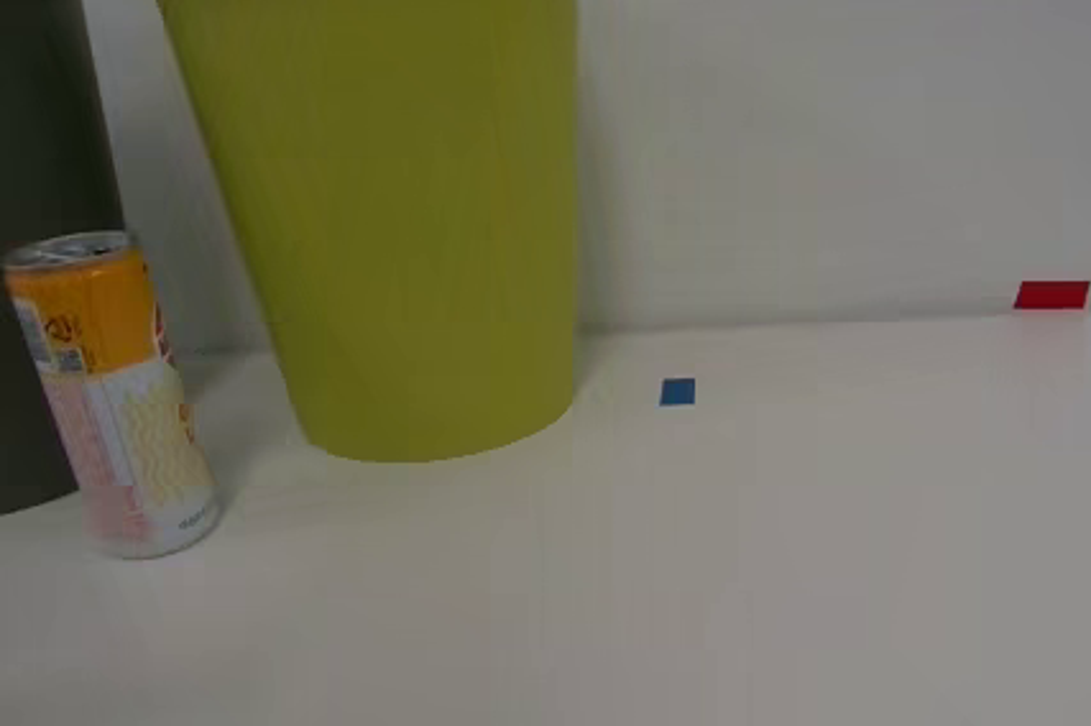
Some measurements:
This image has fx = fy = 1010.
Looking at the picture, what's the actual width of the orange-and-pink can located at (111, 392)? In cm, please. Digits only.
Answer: 5.1
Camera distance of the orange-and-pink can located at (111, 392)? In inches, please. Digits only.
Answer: 16.1
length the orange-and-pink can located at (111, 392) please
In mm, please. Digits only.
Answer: 140
